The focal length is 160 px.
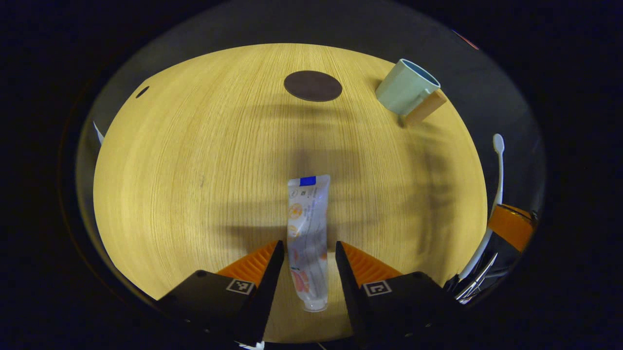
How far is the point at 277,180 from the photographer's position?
147 millimetres

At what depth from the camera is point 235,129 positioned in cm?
15.5

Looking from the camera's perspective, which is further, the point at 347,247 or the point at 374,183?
the point at 374,183

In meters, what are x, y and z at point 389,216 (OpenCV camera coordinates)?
(0.089, 0.049, 0.156)

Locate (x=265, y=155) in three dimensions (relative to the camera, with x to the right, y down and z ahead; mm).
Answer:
(-46, -25, 152)

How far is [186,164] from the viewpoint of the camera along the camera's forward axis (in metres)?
0.136

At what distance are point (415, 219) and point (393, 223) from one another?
4.0cm

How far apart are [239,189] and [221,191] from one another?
0.020m

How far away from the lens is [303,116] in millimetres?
172

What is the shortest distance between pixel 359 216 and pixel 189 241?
7.40 inches

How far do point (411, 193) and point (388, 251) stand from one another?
8.8 cm

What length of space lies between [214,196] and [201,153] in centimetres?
5.9

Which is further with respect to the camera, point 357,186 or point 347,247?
point 357,186

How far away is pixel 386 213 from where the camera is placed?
156 mm

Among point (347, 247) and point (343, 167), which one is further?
point (343, 167)

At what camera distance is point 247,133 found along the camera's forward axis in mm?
156

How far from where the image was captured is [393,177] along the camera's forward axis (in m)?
0.170

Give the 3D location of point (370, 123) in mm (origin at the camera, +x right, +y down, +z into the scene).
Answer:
(80, -83, 187)

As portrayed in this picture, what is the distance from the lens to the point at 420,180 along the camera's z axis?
0.581 ft

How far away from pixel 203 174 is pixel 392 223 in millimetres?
217

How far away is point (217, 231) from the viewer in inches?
4.94
